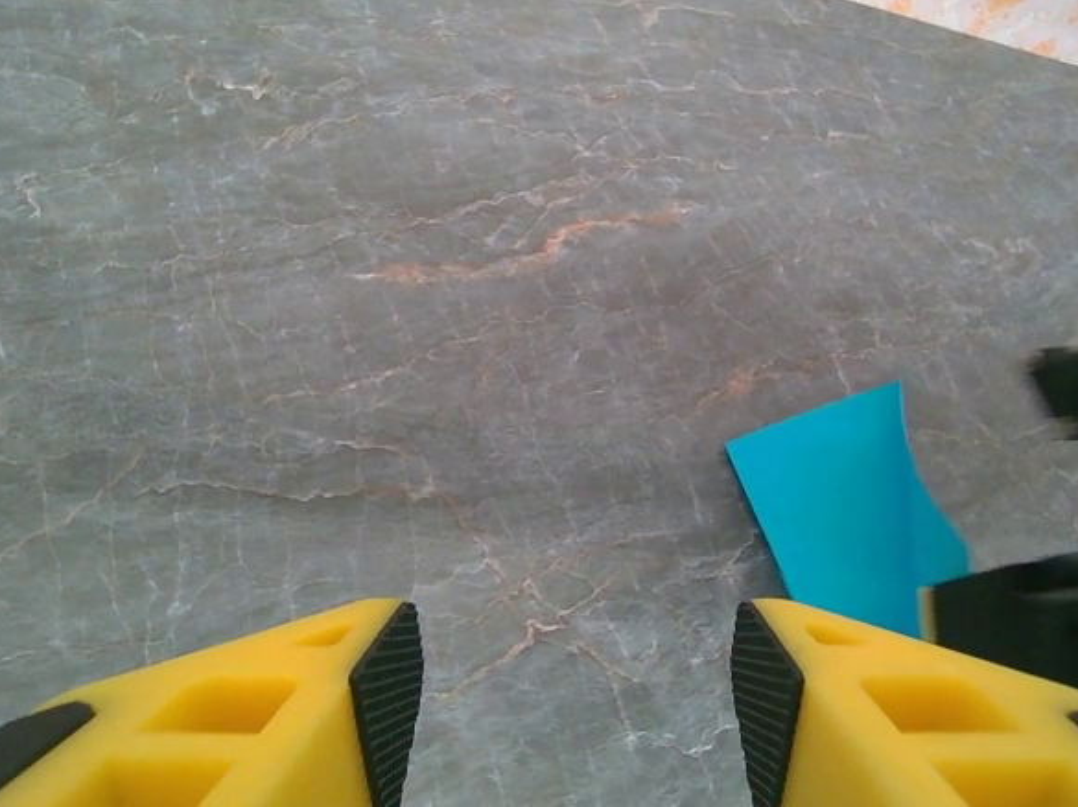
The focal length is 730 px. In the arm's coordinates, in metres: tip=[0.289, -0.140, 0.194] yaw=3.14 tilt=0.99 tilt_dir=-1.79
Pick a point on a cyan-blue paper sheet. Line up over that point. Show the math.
Cyan-blue paper sheet: at (857, 531)
Spot straight below the gripper: (417, 716)
Gap right in the picture ≈ 0.187 m
Gap up in the picture ≈ 0.076 m
Picture right, in the arm's axes = (cos(yaw), sin(yaw)) = (cos(3.14), sin(3.14)) = (-1.000, 0.002)
Picture up, in the arm's axes = (-sin(yaw), cos(yaw)) = (-0.002, -1.000)
Move = gap right × picture right + gap up × picture up = 0.187 × (-1.000, 0.002) + 0.076 × (-0.002, -1.000) = (-0.187, -0.076) m
Goal = tip + move = (0.289, -0.140) + (-0.187, -0.076) = (0.102, -0.216) m
Distance to move = √((-0.187)² + (-0.076)²) = 0.202 m
Lined up before moving (within 0.02 m)? 0.202 ≥ 0.02, so no
